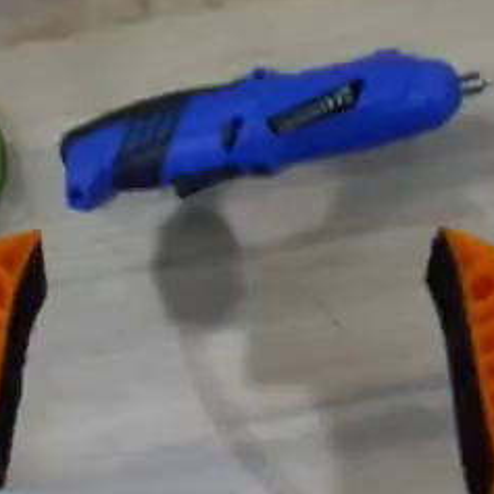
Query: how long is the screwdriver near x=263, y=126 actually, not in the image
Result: 19.7cm
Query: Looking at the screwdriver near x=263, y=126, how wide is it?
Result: 4.9cm
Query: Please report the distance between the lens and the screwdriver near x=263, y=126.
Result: 35.0cm
